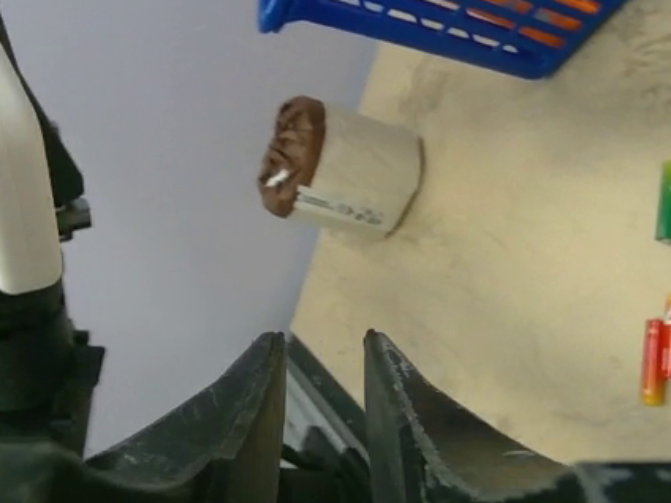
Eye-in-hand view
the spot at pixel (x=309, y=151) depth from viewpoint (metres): 0.53
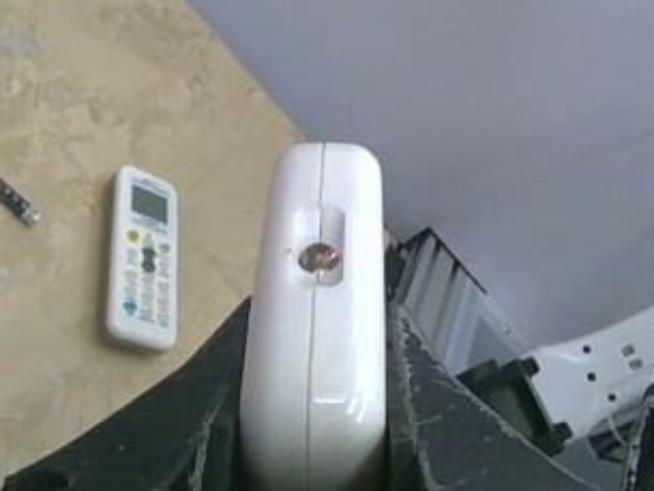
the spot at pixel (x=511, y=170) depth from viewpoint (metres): 0.81
